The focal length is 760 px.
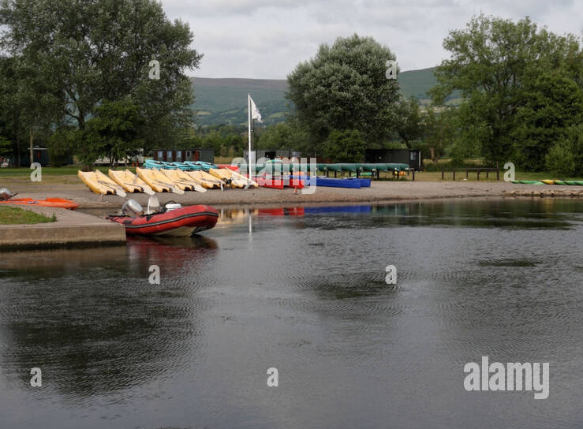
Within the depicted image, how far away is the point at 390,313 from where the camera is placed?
1414cm

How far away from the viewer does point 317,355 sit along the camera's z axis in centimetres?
1097

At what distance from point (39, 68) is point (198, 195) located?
23462 mm

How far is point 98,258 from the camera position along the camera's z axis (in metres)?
21.5

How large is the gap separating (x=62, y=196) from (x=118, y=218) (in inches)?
545

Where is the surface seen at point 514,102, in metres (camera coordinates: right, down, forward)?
(22.12, -11.07, 76.10)

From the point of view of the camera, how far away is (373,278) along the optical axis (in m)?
18.2

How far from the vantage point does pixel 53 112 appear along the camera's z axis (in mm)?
61140

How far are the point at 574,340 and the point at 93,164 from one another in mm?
52909

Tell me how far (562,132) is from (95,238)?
56.4 metres

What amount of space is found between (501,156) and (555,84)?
9.11 metres

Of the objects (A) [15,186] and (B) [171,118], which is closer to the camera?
(A) [15,186]

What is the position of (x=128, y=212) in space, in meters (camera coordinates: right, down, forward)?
(-6.28, -0.08, 29.17)

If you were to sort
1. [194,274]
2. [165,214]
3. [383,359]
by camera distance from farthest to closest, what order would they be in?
[165,214] → [194,274] → [383,359]

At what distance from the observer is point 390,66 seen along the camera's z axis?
255ft

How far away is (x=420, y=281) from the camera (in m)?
17.9

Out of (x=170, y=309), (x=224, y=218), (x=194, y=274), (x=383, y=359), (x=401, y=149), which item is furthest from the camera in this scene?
(x=401, y=149)

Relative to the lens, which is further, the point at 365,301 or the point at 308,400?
the point at 365,301

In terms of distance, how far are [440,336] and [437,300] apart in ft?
10.8

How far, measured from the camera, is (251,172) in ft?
169

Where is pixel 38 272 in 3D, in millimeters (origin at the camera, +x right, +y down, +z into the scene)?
(-6248, 1430, 18680)

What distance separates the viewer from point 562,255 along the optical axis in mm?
22576
